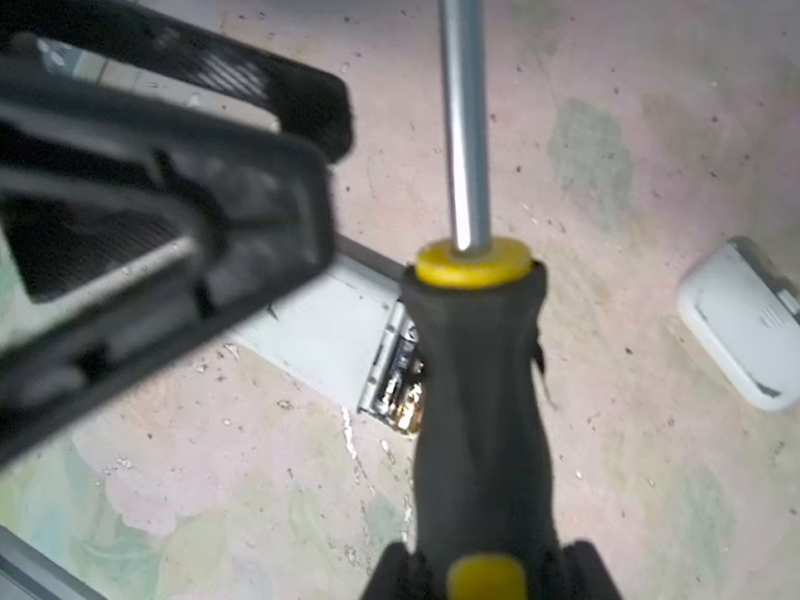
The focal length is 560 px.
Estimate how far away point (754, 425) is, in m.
0.207
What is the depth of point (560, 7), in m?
0.227
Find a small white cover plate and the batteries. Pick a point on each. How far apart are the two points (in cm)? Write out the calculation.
Small white cover plate: at (757, 326), depth ≈ 19.8 cm
Batteries: at (399, 376), depth ≈ 23.7 cm
Difference in the image plane ≈ 13.4 cm
Depth difference = 23.7 - 19.8 = 3.9 cm
Distance = √(difference in the image plane² + depth difference²) = √(13.4² + 3.9²) = 14.0 cm
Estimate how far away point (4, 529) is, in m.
0.327
